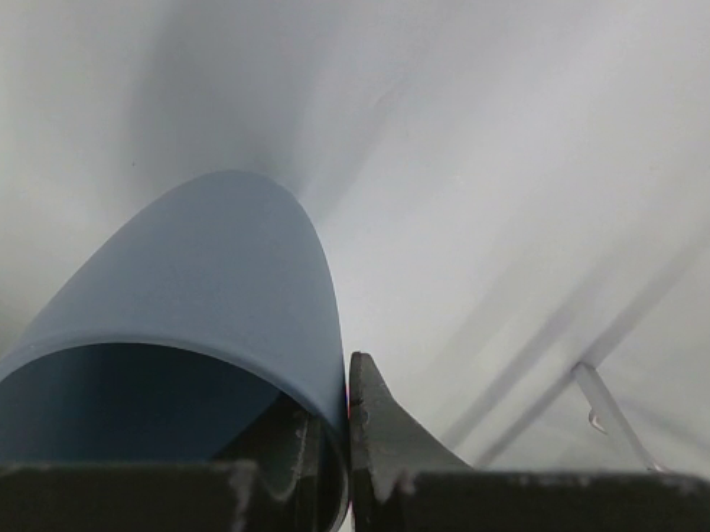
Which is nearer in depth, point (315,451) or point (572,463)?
That would be point (315,451).
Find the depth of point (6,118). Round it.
Its depth is about 8 inches.
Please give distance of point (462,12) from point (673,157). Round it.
4 inches or so.
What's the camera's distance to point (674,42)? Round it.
Maybe 8 inches.
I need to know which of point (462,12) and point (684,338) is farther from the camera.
My answer is point (684,338).
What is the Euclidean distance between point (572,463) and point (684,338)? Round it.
That's roughly 3 inches.
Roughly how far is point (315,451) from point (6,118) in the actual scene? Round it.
About 7 inches, straight-line.
